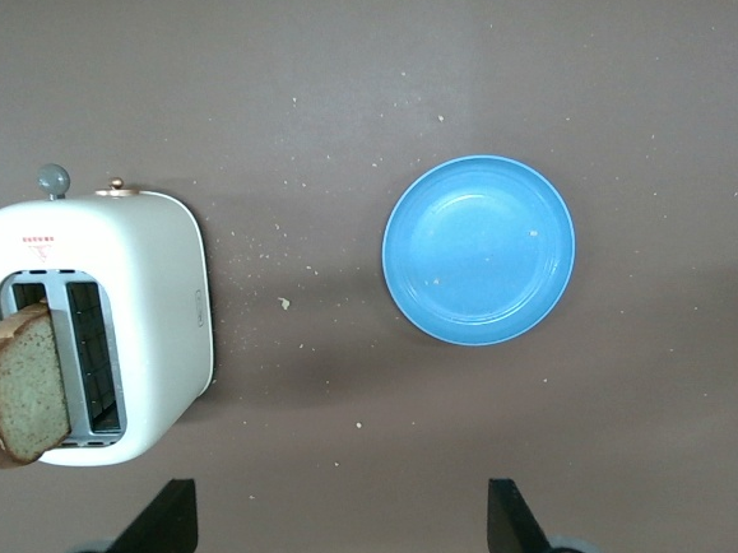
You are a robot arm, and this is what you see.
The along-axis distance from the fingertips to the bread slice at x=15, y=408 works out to seven inches.
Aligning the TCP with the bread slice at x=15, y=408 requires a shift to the left.
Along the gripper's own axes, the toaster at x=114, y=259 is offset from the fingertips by seven inches left, three inches up and eight inches forward.
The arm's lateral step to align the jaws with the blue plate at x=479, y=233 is five inches right.
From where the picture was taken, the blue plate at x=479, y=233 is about twenty-one inches away.
